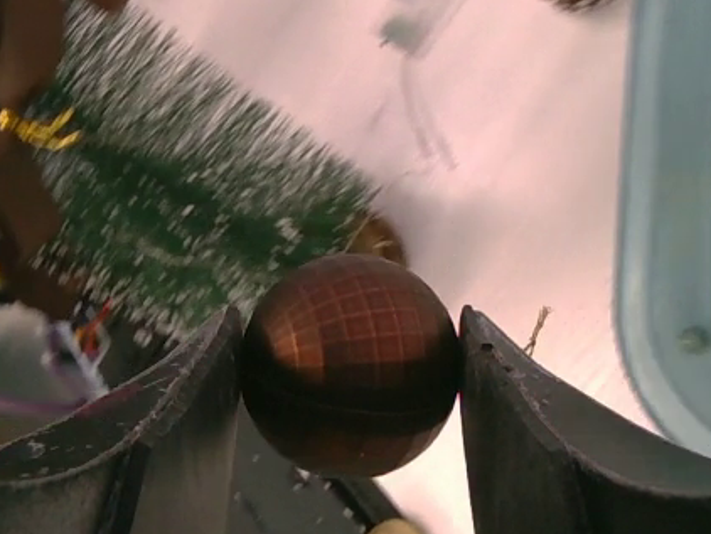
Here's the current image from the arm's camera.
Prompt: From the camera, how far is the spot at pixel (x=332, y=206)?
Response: 13.2 in

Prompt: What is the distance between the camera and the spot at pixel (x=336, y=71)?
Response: 18.8 in

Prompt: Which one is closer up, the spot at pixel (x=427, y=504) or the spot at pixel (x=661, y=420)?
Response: The spot at pixel (x=661, y=420)

